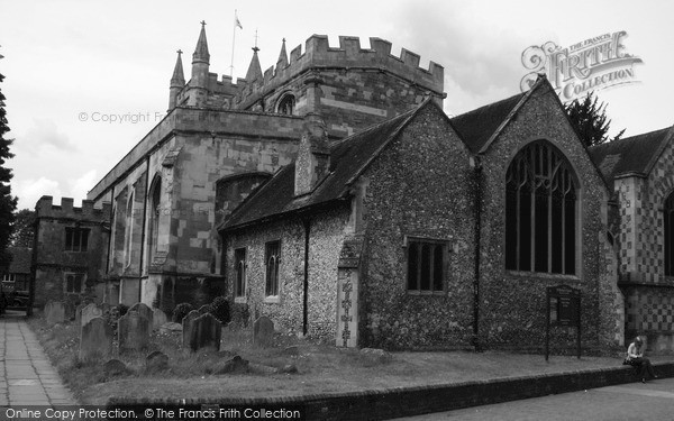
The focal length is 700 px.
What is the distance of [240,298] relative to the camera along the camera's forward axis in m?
23.9

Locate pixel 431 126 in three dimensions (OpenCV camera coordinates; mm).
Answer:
(2520, -2237, 18562)

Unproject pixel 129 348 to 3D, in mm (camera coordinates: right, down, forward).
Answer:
(-4499, 3000, 15180)

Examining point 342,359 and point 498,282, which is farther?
point 498,282

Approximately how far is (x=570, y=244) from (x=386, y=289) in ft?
22.2

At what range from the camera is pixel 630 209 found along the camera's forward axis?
75.7 ft

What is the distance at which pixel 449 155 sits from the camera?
18.8 metres

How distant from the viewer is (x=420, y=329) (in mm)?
17609

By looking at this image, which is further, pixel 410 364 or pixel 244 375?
pixel 410 364

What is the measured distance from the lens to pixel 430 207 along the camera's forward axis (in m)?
18.3

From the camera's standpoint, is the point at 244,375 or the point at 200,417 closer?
the point at 200,417

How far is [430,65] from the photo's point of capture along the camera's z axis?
3497cm

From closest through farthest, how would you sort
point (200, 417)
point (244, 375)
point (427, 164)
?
point (200, 417) → point (244, 375) → point (427, 164)

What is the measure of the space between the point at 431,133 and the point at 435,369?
6695 mm

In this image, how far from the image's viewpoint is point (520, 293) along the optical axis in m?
19.4

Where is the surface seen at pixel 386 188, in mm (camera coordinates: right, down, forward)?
(1259, -566, 17609)

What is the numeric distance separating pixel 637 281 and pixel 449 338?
8121 mm

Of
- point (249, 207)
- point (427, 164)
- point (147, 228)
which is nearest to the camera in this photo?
point (427, 164)

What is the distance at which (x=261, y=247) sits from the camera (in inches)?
880

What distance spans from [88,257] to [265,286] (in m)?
23.9

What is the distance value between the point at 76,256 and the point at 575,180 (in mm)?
30880

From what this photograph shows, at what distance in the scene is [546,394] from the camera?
42.2 ft

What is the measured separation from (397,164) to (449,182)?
1724 millimetres
